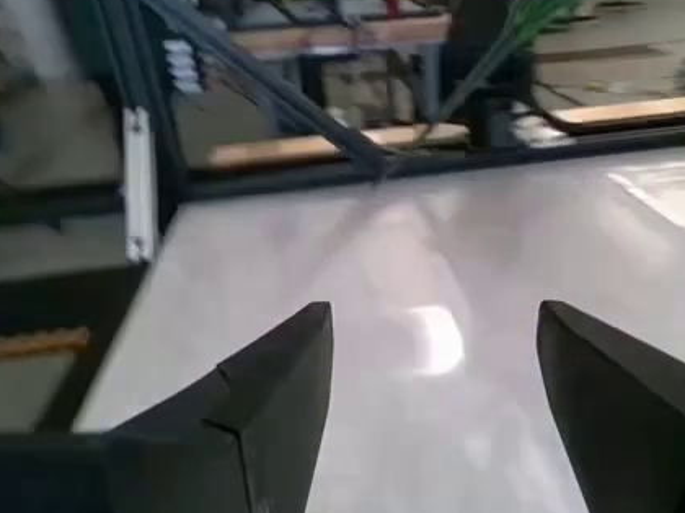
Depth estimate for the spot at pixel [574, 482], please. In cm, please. 24.9 centimeters
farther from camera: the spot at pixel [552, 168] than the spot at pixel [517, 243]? yes
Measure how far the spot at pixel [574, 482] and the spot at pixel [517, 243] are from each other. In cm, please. 23.2 centimeters
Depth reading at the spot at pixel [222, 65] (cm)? 51.8 centimeters
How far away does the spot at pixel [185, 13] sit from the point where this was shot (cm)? 49.1 centimeters
